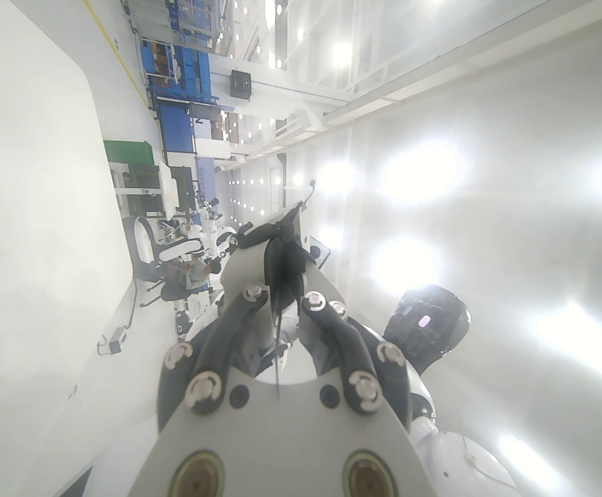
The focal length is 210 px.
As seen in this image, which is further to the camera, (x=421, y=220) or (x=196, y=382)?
(x=421, y=220)

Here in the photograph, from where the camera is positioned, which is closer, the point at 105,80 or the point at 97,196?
the point at 97,196

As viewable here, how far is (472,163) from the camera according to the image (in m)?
3.628

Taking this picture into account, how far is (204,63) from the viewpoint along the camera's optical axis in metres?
4.430

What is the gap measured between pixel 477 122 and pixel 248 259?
16.839 feet

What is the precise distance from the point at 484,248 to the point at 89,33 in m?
5.996

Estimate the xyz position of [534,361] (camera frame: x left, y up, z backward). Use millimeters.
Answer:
(-3856, -1811, -3311)

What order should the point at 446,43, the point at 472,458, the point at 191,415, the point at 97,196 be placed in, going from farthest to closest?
the point at 446,43, the point at 97,196, the point at 472,458, the point at 191,415

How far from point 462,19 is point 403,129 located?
5.378ft

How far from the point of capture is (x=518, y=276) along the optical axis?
3.330 meters

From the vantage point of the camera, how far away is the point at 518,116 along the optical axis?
3.158 metres

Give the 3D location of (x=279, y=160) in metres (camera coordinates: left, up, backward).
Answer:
(0.385, 3.203, -7.776)

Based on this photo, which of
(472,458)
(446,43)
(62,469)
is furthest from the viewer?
(446,43)

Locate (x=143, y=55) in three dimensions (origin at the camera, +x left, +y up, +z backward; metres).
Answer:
(2.663, 3.490, -3.835)

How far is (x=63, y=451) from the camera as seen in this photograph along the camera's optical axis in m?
1.304

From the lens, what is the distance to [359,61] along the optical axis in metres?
4.867

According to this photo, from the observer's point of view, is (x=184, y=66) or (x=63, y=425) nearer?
(x=63, y=425)

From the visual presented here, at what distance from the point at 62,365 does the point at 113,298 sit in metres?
0.236

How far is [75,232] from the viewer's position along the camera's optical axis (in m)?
0.423

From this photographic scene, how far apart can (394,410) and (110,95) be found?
383.4 cm

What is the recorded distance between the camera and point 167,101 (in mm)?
4654

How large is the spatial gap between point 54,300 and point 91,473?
291mm

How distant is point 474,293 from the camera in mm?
3805
